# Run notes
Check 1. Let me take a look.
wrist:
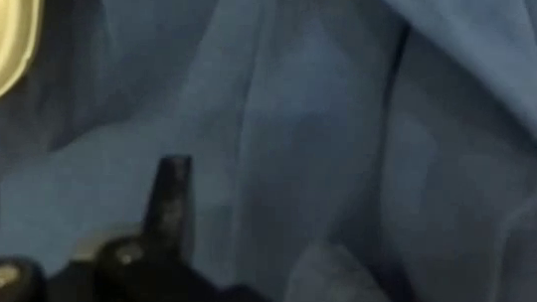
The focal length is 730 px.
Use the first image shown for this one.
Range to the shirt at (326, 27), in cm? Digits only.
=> 18.1
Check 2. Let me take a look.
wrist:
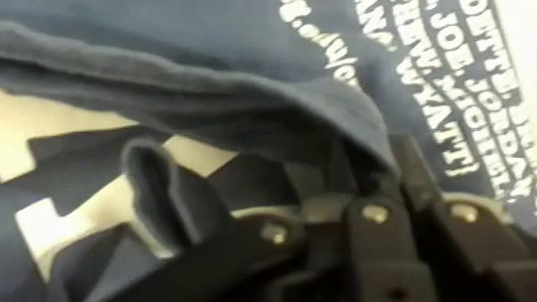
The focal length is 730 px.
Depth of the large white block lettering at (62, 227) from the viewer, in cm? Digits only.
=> 28.4
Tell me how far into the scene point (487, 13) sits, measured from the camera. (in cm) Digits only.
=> 33.0
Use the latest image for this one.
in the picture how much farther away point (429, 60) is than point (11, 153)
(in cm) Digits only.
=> 4.9
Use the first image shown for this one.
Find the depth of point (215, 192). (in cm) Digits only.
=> 19.8
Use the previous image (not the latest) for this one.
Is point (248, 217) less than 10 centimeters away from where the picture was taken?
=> No
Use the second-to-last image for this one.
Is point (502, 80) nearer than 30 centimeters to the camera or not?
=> Yes
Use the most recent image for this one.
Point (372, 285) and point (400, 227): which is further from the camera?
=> point (400, 227)
